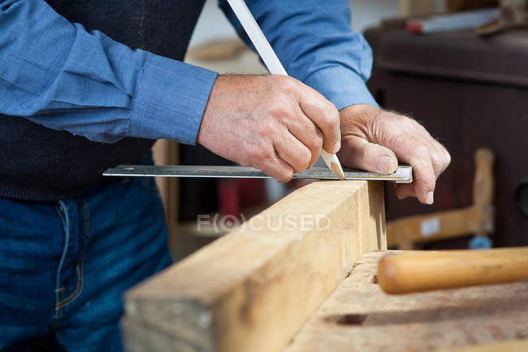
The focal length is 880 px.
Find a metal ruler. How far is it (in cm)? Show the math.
Location: (252, 172)
Edges: (108, 170), (410, 175)
Size in the image = √((410 - 108)² + (175 - 170)²) = 302 px
Actual size ≈ 26.0 cm
Distance from the camera = focal length × actual size / size in the image = 880 × 26.0 / 302 = 75.8 cm
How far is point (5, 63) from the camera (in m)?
0.659
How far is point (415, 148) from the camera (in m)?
0.776
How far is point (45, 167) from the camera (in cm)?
79.1
